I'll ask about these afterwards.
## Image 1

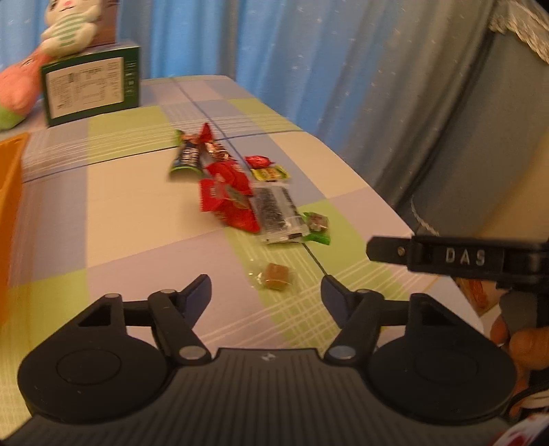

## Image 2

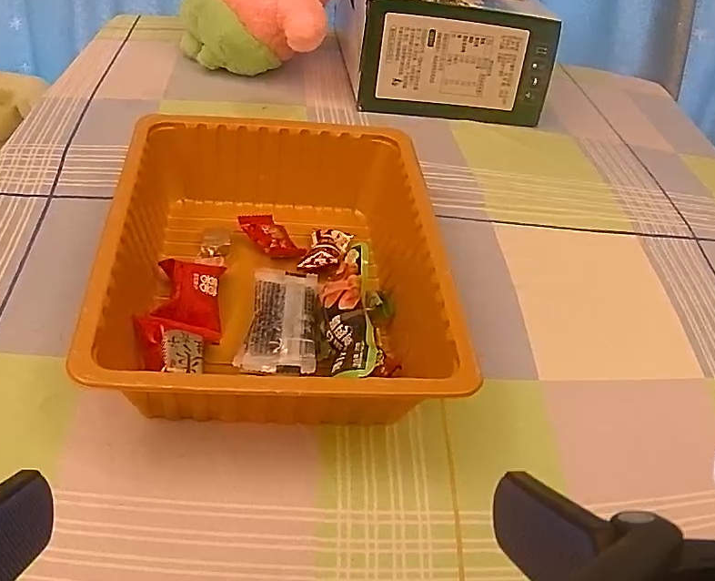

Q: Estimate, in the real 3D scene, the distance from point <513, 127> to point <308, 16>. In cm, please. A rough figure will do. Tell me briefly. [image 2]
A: Approximately 25 cm.
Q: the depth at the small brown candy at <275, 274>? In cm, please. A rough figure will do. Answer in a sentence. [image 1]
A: That's 22 cm.
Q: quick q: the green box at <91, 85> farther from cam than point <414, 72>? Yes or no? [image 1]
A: no
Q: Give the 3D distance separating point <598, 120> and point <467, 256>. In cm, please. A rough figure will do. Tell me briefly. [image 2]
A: Looks like 36 cm.
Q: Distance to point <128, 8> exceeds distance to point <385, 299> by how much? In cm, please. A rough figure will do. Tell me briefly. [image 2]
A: Approximately 59 cm.
